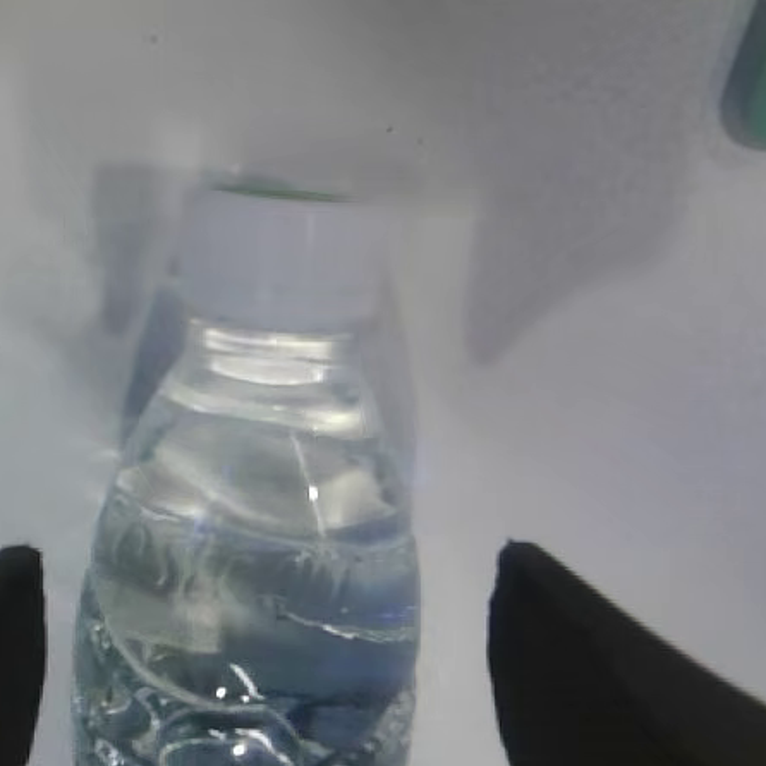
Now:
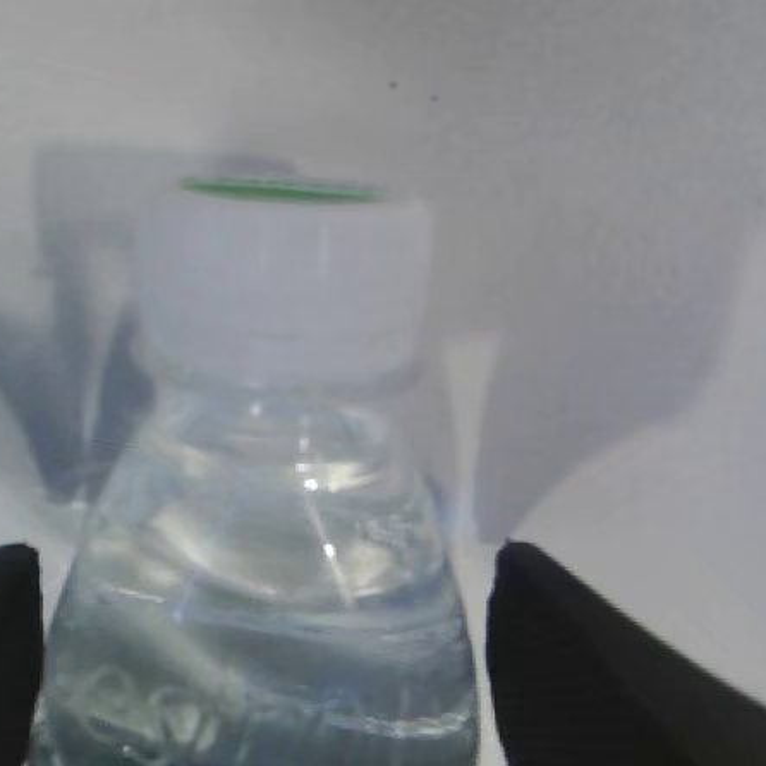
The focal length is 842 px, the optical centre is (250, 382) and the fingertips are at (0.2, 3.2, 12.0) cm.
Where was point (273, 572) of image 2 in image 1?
[268, 501]
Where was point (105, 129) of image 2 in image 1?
[153, 152]
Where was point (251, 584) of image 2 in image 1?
[250, 511]
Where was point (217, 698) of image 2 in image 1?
[222, 614]
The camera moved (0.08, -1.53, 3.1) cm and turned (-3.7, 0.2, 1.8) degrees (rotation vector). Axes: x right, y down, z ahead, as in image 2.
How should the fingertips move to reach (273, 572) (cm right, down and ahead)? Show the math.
Match in image 1: (268, 501)
Lens distortion: small
Corrected for the turn = (268, 501) rotated by (3.7, -0.2, -1.8) degrees = (268, 445)
Parallax in y = 445 - 572 = -127 px
Pixels from centre = 445 - 382 = 63 px
Depth = (focal length * move down - pixels from centre * move ahead) / parallax = (842 * (-1.53) - 63 * 3.1) / (-127) = (-1288.26 - 195.3) / (-127) = -1483.56 / (-127) = 11.7 cm
Right of the camera = (x - centre x) * depth / focal length = (273 - 250) * 11.7 / 842 = 0.3 cm
Down from the camera = (y - centre y) * depth / focal length = (572 - 382) * 11.7 / 842 = 2.6 cm
From the fingertips = (right, down, depth) - fingertips = (0.3, 2.6, 11.7) - (0.2, 3.2, 12.0) = (0.1, -0.6, -0.3) cm
Between the fingers? yes
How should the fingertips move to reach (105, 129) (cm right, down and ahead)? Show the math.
Match in image 1: (153, 152)
Lens distortion: small
Corrected for the turn = (153, 152) rotated by (3.7, -0.2, -1.8) degrees = (140, 96)
Parallax in x = 140 - 105 = 35 px
Pixels from centre = 140 - 250 = -110 px
Depth = (focal length * move right - pixels from centre * move ahead) / parallax = (842 * 0.08 - (-110) * 3.1) / 35 = (67.36 - (-341)) / 35 = 408.36 / 35 = 11.7 cm
Right of the camera = (x - centre x) * depth / focal length = (105 - 250) * 11.7 / 842 = -2.0 cm
Down from the camera = (y - centre y) * depth / focal length = (129 - 382) * 11.7 / 842 = -3.5 cm
From the fingertips = (right, down, depth) - fingertips = (-2.0, -3.5, 11.7) - (0.2, 3.2, 12.0) = (-2.2, -6.7, -0.3) cm
Between the fingers? no
